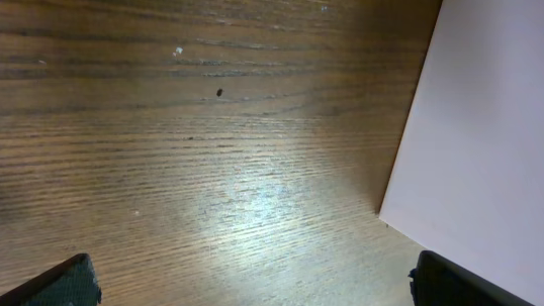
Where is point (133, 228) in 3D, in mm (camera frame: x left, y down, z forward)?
(52, 29, 122)

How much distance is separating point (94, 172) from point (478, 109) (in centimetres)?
17.2

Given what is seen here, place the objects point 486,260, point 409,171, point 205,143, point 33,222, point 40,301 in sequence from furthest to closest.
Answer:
point 409,171 > point 486,260 > point 205,143 > point 33,222 > point 40,301

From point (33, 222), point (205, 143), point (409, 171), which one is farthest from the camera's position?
point (409, 171)

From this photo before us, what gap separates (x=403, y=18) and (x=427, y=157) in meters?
0.075

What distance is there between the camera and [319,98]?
151 millimetres

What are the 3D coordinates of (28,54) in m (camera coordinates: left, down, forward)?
(0.066, -0.027, 0.085)

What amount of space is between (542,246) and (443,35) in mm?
110

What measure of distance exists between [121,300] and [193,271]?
0.102 ft

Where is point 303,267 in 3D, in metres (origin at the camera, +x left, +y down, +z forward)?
(-0.018, 0.067, 0.194)

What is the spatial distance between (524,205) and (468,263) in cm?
4.1

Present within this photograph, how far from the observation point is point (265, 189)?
153 millimetres

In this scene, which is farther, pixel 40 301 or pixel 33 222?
pixel 33 222

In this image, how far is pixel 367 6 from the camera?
0.483 ft

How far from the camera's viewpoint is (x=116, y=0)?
3.64 inches

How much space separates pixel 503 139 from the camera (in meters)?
0.156

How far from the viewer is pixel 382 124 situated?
18.6cm

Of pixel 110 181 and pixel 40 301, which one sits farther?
pixel 110 181

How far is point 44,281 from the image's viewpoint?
7.3 centimetres

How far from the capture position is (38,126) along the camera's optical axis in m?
0.092

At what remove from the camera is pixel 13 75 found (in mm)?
85

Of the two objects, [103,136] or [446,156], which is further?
[446,156]

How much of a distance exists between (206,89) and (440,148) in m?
0.131
